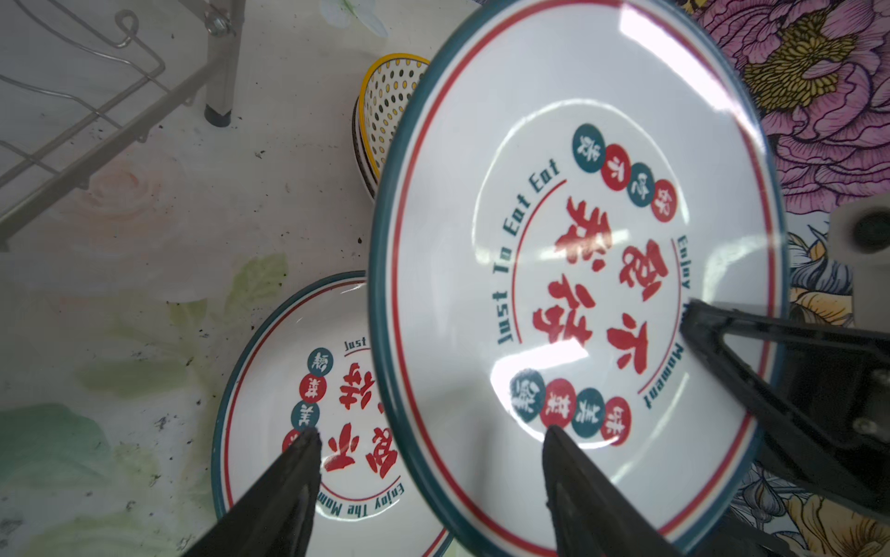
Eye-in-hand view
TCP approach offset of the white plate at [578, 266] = 0.050 meters.
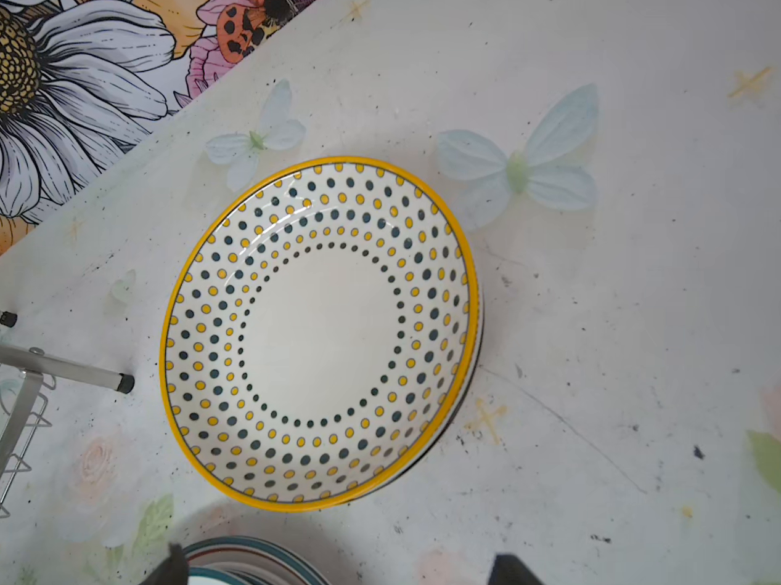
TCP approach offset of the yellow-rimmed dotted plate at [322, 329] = 0.194 meters.
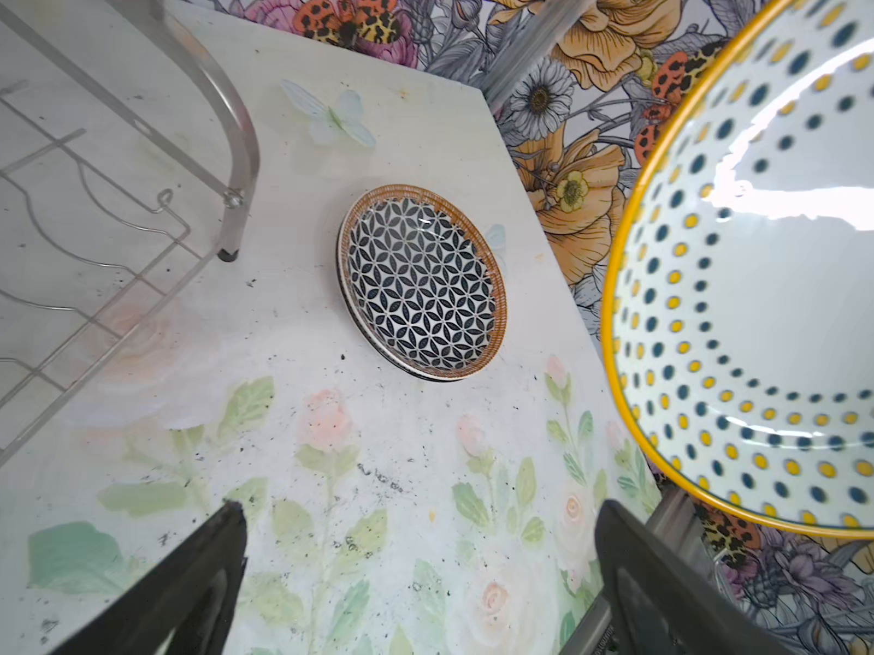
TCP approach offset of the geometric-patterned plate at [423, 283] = 0.317 meters.
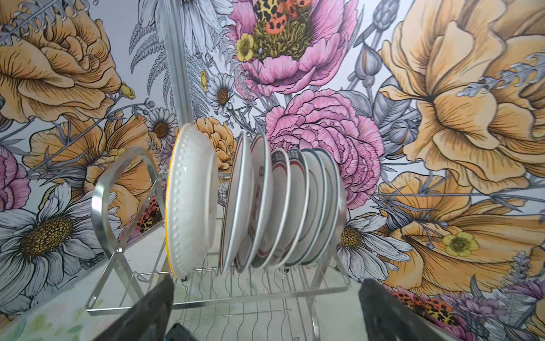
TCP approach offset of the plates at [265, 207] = 0.115 meters.
